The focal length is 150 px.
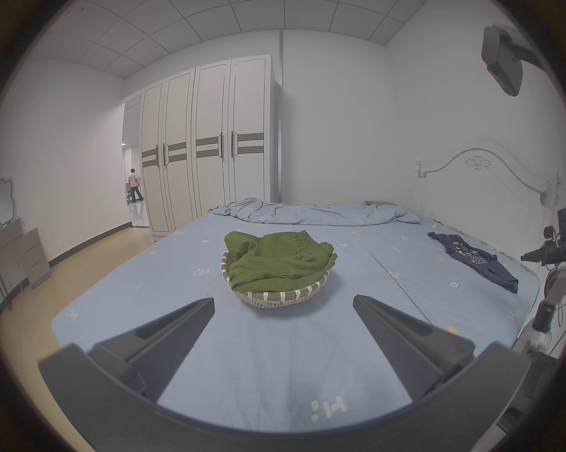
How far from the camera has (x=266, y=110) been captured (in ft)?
3.823

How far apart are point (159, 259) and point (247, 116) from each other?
1.333m

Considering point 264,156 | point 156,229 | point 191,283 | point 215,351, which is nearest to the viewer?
point 215,351

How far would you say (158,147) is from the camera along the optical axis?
126.5 cm

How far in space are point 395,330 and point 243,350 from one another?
0.891 feet

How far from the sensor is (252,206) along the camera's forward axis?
1.082 metres

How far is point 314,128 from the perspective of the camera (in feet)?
5.442

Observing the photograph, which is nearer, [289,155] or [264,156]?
[264,156]

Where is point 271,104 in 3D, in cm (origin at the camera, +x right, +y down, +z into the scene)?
(-11.3, -116.1, 121.3)

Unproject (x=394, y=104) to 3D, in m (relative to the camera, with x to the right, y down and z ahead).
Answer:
(1.535, -1.685, 1.445)

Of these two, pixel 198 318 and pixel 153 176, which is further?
pixel 153 176

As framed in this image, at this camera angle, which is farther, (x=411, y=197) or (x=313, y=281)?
(x=411, y=197)

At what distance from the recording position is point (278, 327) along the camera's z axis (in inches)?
10.79

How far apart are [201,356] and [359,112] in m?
2.429

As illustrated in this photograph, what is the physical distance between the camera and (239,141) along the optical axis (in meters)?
1.266

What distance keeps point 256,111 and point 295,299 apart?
4.911 feet

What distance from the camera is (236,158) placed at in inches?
51.91

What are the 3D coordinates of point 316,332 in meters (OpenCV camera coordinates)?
(0.066, 0.212, 0.259)

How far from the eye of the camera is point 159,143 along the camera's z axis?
1.253 m

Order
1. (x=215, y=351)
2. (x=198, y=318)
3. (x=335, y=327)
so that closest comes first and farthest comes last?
(x=198, y=318) < (x=215, y=351) < (x=335, y=327)

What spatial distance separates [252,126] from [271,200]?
0.725 m

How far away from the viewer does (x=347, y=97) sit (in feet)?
4.886

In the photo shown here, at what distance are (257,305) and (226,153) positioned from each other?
140.6 centimetres
